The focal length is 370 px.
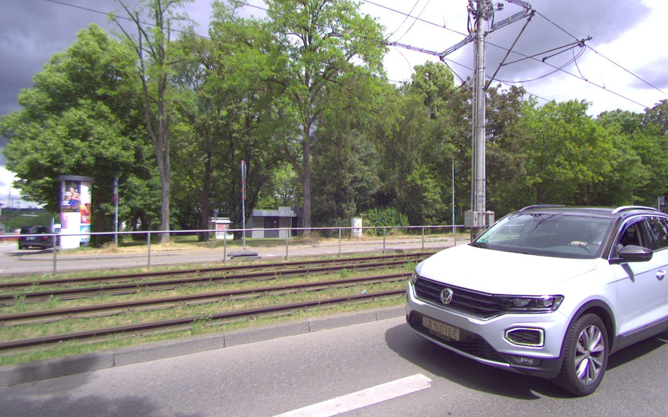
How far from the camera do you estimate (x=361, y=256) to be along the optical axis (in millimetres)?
12442

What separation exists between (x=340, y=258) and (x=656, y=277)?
8.76 metres

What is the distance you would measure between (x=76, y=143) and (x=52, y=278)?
56.0 feet

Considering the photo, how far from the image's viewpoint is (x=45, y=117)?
22.4 meters

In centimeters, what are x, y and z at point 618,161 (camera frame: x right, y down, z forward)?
(2897, -458, 3670)

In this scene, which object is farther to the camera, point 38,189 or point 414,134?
point 414,134

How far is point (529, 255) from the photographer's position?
144 inches

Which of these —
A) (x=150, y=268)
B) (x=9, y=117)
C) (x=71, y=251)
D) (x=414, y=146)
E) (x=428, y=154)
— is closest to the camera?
(x=150, y=268)

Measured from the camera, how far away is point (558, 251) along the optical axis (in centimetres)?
365

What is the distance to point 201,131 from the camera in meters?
31.1

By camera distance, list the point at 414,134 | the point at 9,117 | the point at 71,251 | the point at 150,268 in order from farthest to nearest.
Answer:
the point at 414,134
the point at 9,117
the point at 71,251
the point at 150,268

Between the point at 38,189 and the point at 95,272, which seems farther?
the point at 38,189

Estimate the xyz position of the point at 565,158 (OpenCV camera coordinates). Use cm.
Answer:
(2179, -450, 3398)

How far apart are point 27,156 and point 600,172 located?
47182mm

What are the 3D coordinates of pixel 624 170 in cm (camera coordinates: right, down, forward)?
(3310, -414, 4094)

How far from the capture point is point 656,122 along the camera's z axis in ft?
166

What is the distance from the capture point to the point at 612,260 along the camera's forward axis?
342cm

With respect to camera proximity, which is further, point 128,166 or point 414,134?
point 414,134

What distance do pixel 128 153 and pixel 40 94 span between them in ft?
18.4

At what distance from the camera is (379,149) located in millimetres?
34033

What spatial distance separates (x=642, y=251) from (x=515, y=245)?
44.7 inches

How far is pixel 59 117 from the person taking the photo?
21.9 meters

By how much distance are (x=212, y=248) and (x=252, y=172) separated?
43.6 feet
